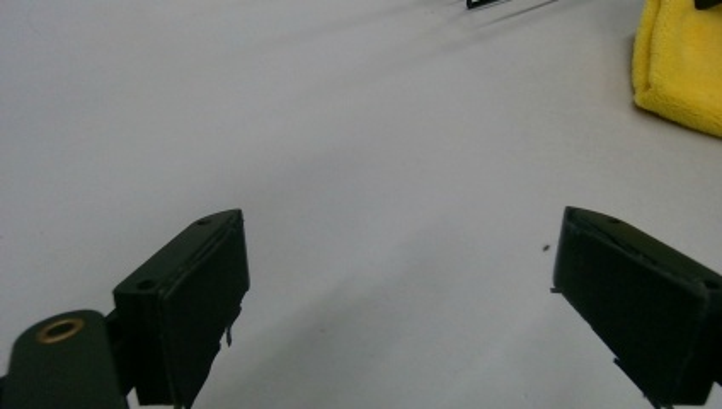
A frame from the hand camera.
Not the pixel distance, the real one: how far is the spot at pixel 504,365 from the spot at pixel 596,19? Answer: About 31.3 centimeters.
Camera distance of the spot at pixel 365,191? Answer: About 17.3 centimeters.
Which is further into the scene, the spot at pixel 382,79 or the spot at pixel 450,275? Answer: The spot at pixel 382,79.
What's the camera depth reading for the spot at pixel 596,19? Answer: About 30.7 centimeters.
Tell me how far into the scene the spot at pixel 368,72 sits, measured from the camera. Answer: About 23.3 centimeters.
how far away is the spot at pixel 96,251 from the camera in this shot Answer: About 14.4 centimeters.
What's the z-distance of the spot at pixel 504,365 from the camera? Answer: About 13.0 centimeters.
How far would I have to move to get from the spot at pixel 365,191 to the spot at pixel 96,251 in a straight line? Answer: About 11.2 centimeters.
